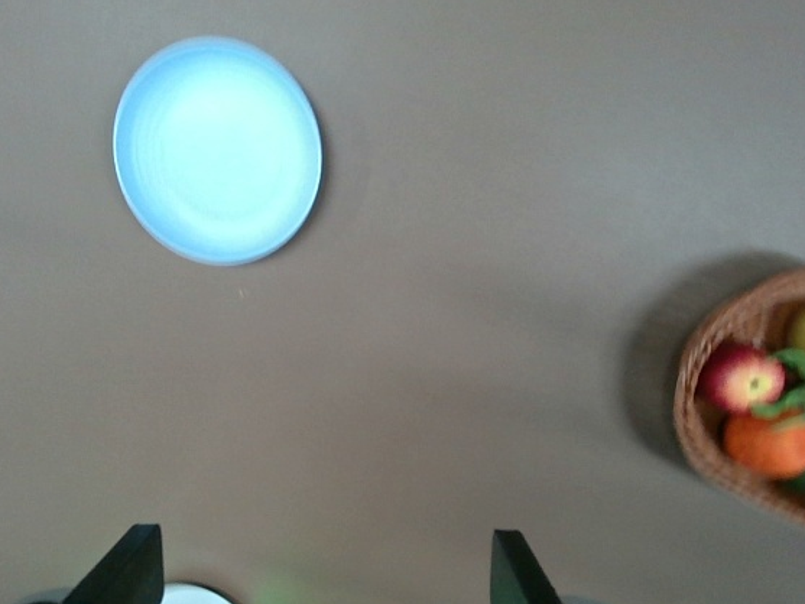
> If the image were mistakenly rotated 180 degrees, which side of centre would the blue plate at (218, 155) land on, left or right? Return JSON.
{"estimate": "right"}
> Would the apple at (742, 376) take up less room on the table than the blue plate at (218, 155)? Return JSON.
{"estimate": "yes"}
